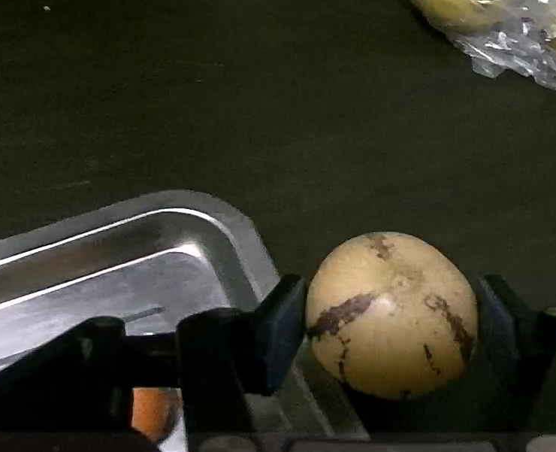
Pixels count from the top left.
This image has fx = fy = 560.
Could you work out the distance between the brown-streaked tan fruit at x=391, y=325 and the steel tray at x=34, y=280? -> 6.0 in
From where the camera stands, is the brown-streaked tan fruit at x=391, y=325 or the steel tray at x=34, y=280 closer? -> The brown-streaked tan fruit
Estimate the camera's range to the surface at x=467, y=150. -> 11.0 in
